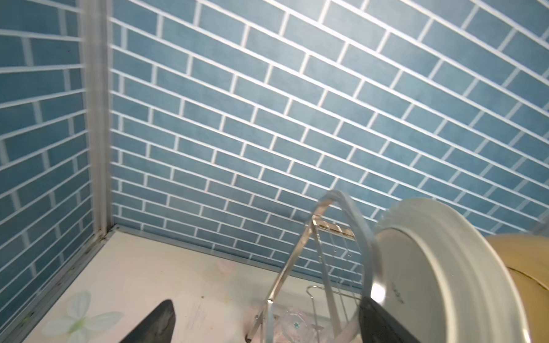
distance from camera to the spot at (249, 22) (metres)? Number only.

0.401

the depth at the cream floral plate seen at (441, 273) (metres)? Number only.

0.177

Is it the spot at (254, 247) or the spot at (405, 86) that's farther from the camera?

spot at (254, 247)

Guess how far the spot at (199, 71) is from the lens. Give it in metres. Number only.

0.430

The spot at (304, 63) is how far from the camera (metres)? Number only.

0.433

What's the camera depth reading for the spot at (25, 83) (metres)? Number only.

0.312

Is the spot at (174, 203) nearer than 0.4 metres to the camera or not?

Nope.

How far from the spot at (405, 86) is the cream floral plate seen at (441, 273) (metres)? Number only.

0.397

